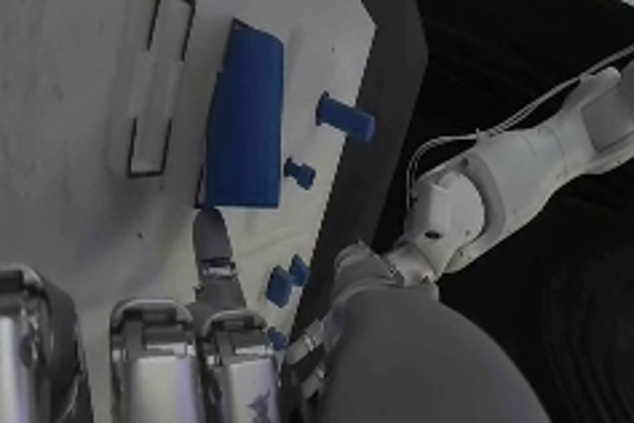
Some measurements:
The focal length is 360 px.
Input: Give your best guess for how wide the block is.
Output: 30 millimeters
